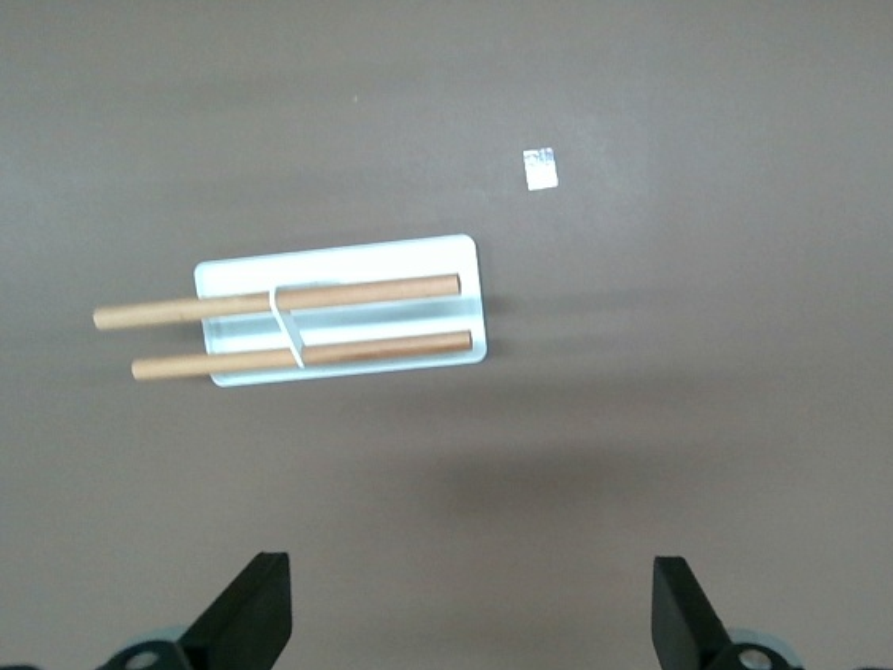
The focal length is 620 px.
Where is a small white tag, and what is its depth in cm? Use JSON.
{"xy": [540, 167], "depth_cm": 50.3}
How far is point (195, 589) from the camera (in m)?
0.557
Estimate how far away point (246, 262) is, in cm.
51.7
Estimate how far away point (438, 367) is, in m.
0.524
